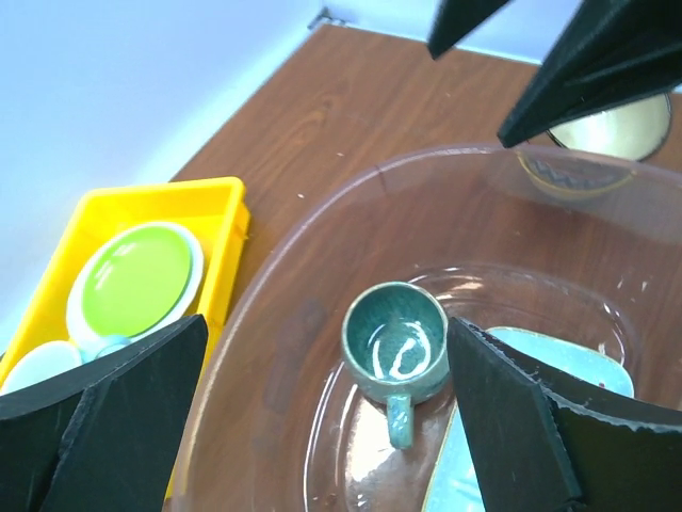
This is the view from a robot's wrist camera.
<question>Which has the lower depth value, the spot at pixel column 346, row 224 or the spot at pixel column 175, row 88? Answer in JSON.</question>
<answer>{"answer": "spot at pixel column 346, row 224"}</answer>
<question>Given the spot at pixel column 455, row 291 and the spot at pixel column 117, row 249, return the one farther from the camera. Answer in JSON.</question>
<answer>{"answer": "spot at pixel column 117, row 249"}</answer>
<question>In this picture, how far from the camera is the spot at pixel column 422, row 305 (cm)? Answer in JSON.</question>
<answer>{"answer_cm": 38.5}</answer>
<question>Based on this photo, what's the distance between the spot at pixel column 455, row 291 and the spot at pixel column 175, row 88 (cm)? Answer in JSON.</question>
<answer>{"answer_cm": 51.8}</answer>
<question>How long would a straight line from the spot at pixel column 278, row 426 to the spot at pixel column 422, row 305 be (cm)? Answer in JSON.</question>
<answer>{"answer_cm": 16.8}</answer>
